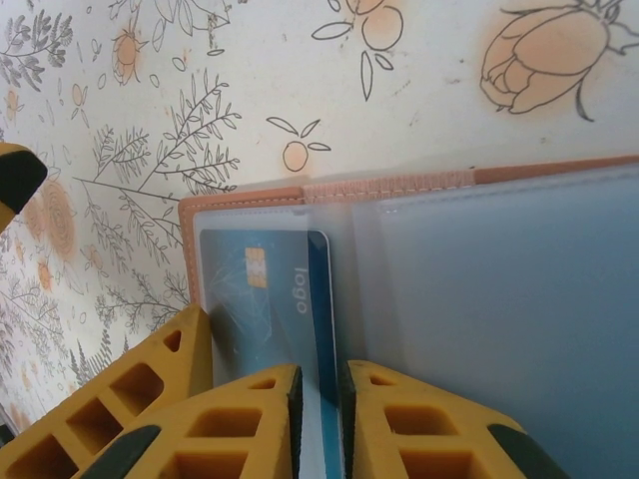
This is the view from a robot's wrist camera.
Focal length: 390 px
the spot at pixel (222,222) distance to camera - 12.0 centimetres.
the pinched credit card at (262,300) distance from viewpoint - 10.9 centimetres.
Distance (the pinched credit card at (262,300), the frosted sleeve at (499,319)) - 6.1 centimetres.
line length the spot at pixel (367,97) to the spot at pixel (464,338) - 5.7 centimetres.
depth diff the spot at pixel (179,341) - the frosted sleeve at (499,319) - 3.6 centimetres.
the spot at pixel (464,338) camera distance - 8.2 centimetres.
